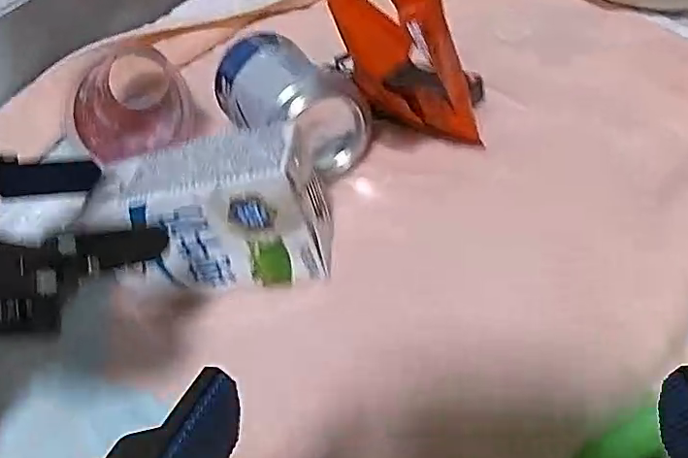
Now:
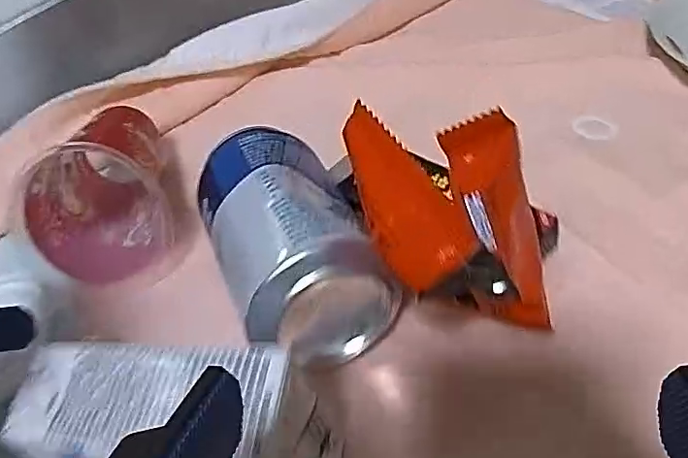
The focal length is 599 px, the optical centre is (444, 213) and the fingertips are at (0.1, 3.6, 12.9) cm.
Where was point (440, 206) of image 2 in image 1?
[392, 28]
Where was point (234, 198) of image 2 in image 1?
[245, 71]
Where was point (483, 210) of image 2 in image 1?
[421, 34]
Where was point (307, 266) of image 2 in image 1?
[306, 92]
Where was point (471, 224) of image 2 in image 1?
[412, 39]
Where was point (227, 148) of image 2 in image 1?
[236, 47]
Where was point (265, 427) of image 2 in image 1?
[277, 187]
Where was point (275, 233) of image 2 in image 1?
[281, 76]
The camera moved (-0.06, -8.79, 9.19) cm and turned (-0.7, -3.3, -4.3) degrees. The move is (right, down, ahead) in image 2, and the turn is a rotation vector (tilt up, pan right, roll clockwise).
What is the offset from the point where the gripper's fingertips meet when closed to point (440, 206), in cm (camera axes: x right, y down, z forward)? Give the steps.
Match in image 1: (392, 28)
Lens distortion: small
With the camera's turn undone = (392, 28) rotated by (0.7, 3.3, 4.3) degrees = (441, 18)
Shift in y = 18 - 206 = -188 px
Pixels from centre = 18 - 213 = -195 px
Depth = (focal length * move down - pixels from centre * move ahead) / shift = (599 * (-8.79) - (-195) * 9.19) / (-188) = (-5265.21 - (-1792.05)) / (-188) = -3473.16 / (-188) = 18.5 cm
Right of the camera = (x - centre x) * depth / focal length = (440 - 444) * 18.5 / 599 = -0.1 cm
Down from the camera = (y - centre y) * depth / focal length = (206 - 213) * 18.5 / 599 = -0.2 cm
From the fingertips = (right, down, depth) - fingertips = (-0.1, -0.2, 18.5) - (0.1, 3.6, 12.9) = (-0.2, -3.8, 5.6) cm
Between the fingers? no
